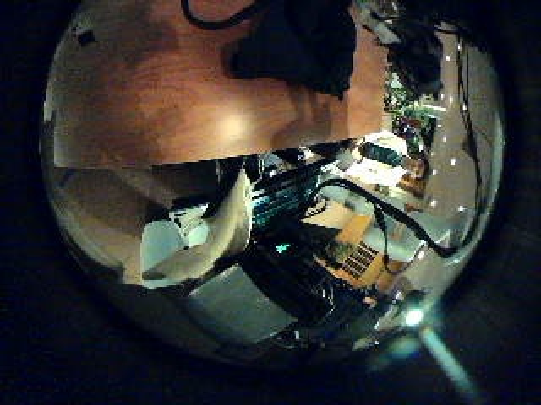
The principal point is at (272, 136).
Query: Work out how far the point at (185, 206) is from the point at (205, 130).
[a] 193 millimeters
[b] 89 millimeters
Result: [a]
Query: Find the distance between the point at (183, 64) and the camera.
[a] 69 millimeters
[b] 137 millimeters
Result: [b]
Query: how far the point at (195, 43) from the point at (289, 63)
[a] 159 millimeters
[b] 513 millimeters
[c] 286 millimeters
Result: [a]
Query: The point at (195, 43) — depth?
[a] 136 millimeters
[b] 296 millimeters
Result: [a]
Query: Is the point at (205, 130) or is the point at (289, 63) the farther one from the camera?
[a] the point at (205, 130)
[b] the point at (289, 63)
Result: [b]
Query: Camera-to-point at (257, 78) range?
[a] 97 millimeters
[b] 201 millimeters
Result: [b]
